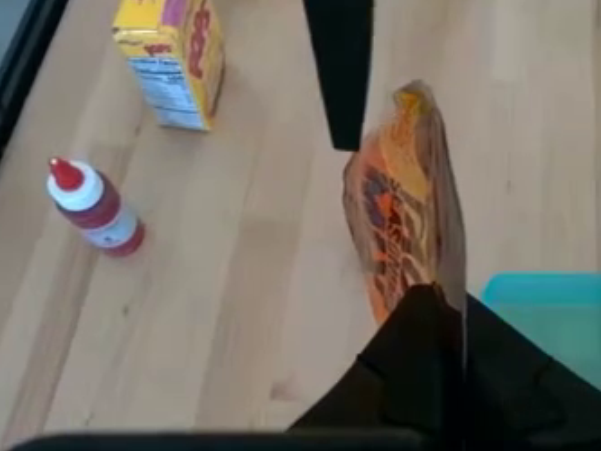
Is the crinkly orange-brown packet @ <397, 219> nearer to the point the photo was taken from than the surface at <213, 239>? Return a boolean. true
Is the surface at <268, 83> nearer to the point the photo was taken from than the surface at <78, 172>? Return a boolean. false
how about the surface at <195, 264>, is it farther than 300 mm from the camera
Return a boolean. true
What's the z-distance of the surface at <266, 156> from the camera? It's about 479 mm away.
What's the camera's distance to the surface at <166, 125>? It's about 484 mm away.
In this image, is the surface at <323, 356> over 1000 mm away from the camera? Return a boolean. false
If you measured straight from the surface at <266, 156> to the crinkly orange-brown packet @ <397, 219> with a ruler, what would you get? They're about 359 mm apart.
